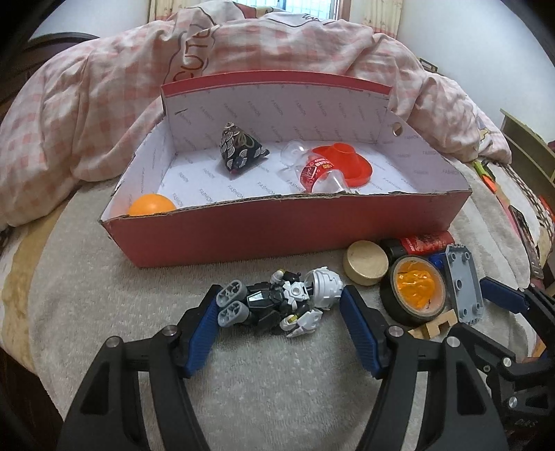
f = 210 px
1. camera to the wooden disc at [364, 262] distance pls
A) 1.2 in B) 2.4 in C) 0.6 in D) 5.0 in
D
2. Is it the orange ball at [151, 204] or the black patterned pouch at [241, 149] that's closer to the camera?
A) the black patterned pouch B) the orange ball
B
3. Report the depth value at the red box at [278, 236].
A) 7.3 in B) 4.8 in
B
